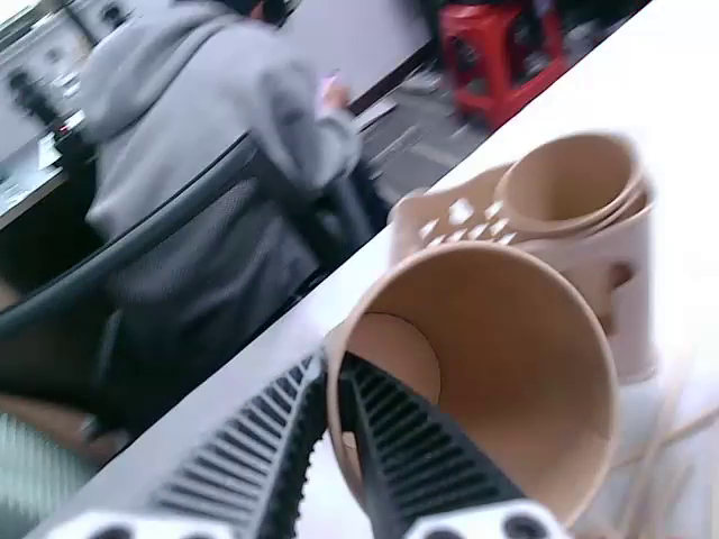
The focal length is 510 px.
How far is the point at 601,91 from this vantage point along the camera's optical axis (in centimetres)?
57.3

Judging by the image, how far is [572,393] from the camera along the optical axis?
0.481ft

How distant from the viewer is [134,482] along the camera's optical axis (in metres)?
0.513

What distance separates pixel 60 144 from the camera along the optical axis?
3.628 feet

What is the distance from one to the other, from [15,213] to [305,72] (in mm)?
784

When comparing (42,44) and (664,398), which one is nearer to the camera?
(664,398)

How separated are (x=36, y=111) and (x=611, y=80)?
3.540 ft

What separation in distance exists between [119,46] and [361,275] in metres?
0.577

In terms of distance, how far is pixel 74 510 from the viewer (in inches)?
20.68

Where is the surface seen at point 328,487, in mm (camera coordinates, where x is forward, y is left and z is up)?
(407, 25, -174)

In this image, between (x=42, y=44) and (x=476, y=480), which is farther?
(x=42, y=44)

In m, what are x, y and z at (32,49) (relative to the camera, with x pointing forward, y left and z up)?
(1.403, 0.908, 0.612)

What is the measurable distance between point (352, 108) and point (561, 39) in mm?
931

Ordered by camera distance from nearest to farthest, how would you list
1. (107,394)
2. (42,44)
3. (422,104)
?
(107,394) < (42,44) < (422,104)

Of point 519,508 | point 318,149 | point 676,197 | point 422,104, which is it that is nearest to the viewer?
point 519,508

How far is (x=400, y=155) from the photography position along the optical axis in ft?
6.660

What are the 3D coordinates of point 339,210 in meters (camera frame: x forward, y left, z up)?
(0.885, 0.034, 0.105)

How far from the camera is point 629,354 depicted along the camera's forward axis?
13.58 inches

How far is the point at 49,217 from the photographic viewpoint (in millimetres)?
1292

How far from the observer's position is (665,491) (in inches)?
12.04

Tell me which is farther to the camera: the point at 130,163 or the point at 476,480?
the point at 130,163

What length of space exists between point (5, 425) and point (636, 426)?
1126 millimetres

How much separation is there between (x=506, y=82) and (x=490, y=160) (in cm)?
133.1
